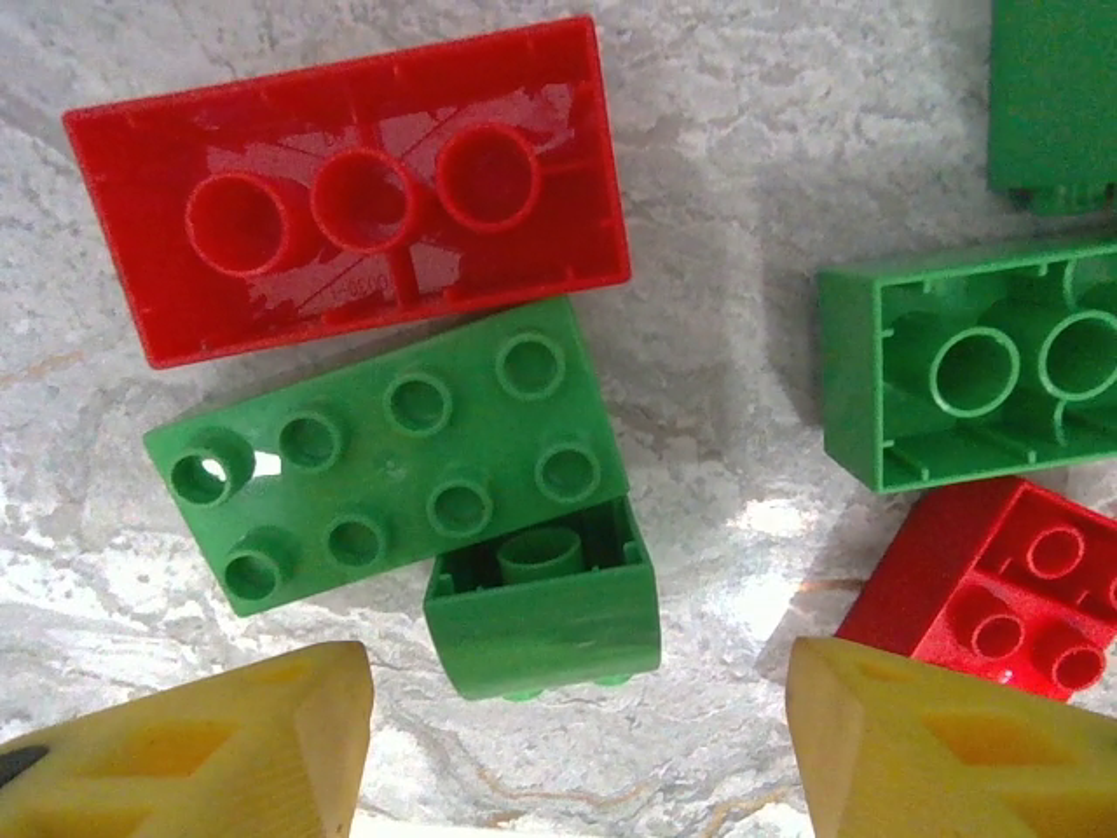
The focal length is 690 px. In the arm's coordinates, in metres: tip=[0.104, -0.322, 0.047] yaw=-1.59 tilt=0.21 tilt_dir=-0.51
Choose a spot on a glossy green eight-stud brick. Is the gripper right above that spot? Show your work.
Glossy green eight-stud brick: at (386, 449)
Going straight down, the gripper lands at: (573, 659)
Offset right in the image: about -0.026 m
Offset up in the image: about 0.029 m
Image right, in the arm's axes = (cos(yaw), sin(yaw)) = (cos(-1.59), sin(-1.59)) = (-0.019, -1.000)
Image up, in the arm's axes = (-sin(yaw), cos(yaw)) = (1.000, -0.019)
Move = offset right * image right + offset up * image up = -0.026 * (-0.019, -1.000) + 0.029 * (1.000, -0.019) = (0.029, 0.025) m
New position = tip + move = (0.104, -0.322) + (0.029, 0.025) = (0.133, -0.297) m
Distance to move = sqrt(0.029^2 + 0.025^2) = 0.038 m
Lined up (within 0.02 m)? 0.038 >= 0.02, so no
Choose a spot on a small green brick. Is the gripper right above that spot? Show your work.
Small green brick: at (541, 601)
Going straight down, the gripper lands at: (573, 659)
Offset right in the image: about -0.004 m
Offset up in the image: about 0.010 m
Image right, in the arm's axes = (cos(yaw), sin(yaw)) = (cos(-1.59), sin(-1.59)) = (-0.019, -1.000)
Image up, in the arm's axes = (-sin(yaw), cos(yaw)) = (1.000, -0.019)
Move = offset right * image right + offset up * image up = -0.004 * (-0.019, -1.000) + 0.010 * (1.000, -0.019) = (0.010, 0.004) m
New position = tip + move = (0.104, -0.322) + (0.010, 0.004) = (0.114, -0.318) m
Distance to move = sqrt(0.010^2 + 0.004^2) = 0.011 m
Lined up (within 0.02 m)? 0.011 < 0.02, so yes
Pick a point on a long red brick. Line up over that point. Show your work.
Long red brick: at (349, 192)
Going straight down, the gripper lands at: (573, 659)
Offset right in the image: about -0.028 m
Offset up in the image: about 0.063 m
Image right, in the arm's axes = (cos(yaw), sin(yaw)) = (cos(-1.59), sin(-1.59)) = (-0.019, -1.000)
Image up, in the arm's axes = (-sin(yaw), cos(yaw)) = (1.000, -0.019)
Move = offset right * image right + offset up * image up = -0.028 * (-0.019, -1.000) + 0.063 * (1.000, -0.019) = (0.064, 0.027) m
New position = tip + move = (0.104, -0.322) + (0.064, 0.027) = (0.168, -0.295) m
Distance to move = sqrt(0.064^2 + 0.027^2) = 0.069 m
Already lined up (within 0.02 m)? 0.069 >= 0.02, so no
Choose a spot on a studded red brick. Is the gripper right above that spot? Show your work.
Studded red brick: at (995, 585)
Going straight down, the gripper lands at: (573, 659)
Offset right in the image: about 0.070 m
Offset up in the image: about 0.002 m
Image right, in the arm's axes = (cos(yaw), sin(yaw)) = (cos(-1.59), sin(-1.59)) = (-0.019, -1.000)
Image up, in the arm's axes = (-sin(yaw), cos(yaw)) = (1.000, -0.019)
Move = offset right * image right + offset up * image up = 0.070 * (-0.019, -1.000) + 0.002 * (1.000, -0.019) = (0.001, -0.070) m
New position = tip + move = (0.104, -0.322) + (0.001, -0.070) = (0.105, -0.392) m
Distance to move = sqrt(0.001^2 + (-0.070)^2) = 0.070 m
Lined up (within 0.02 m)? 0.070 >= 0.02, so no
